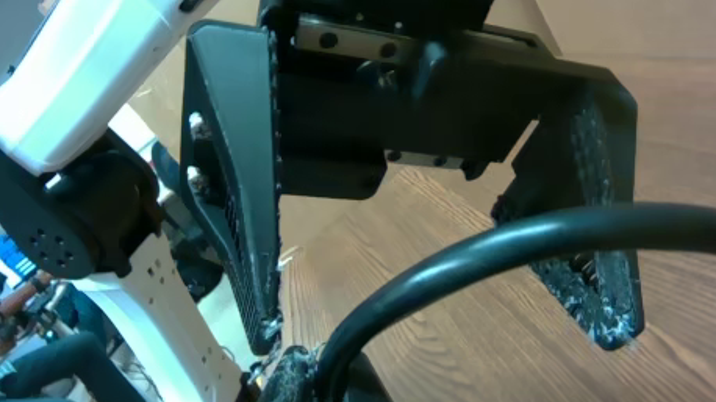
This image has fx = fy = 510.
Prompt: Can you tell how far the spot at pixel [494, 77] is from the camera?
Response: Approximately 16.5 cm.

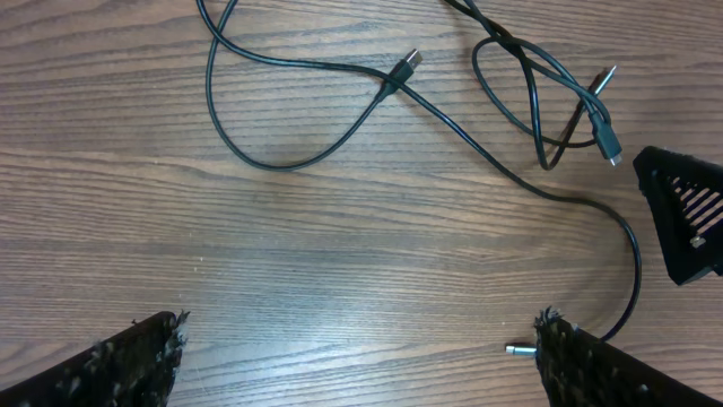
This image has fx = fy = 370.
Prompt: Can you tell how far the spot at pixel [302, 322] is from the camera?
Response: Approximately 33.5 cm.

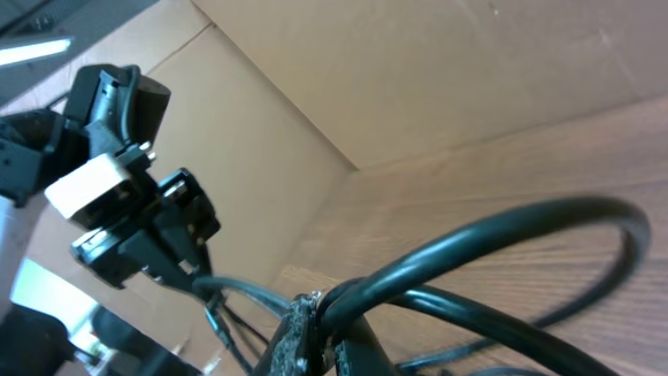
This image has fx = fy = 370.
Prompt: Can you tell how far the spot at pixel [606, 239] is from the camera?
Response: Approximately 42.5 cm.

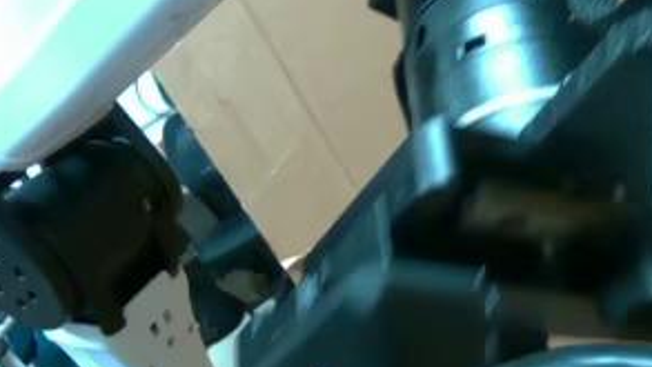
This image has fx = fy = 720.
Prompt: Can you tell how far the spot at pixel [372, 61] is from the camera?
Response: Approximately 106.2 cm.

